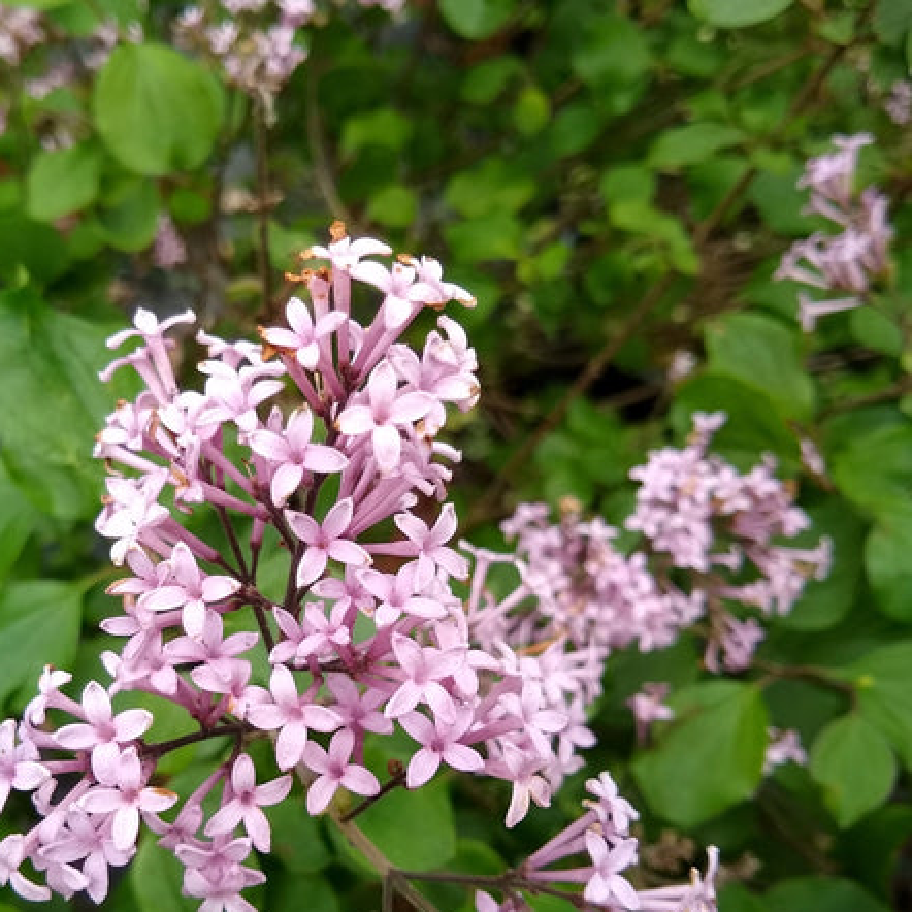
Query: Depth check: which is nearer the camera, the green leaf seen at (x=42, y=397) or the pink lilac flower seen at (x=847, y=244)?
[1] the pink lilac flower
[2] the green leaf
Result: 2
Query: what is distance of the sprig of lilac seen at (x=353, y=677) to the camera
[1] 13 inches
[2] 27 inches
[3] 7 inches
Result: 3
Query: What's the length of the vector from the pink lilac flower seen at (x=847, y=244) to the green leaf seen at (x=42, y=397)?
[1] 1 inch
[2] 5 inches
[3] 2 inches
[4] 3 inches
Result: 2
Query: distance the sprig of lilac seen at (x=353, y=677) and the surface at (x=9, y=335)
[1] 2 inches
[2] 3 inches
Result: 2
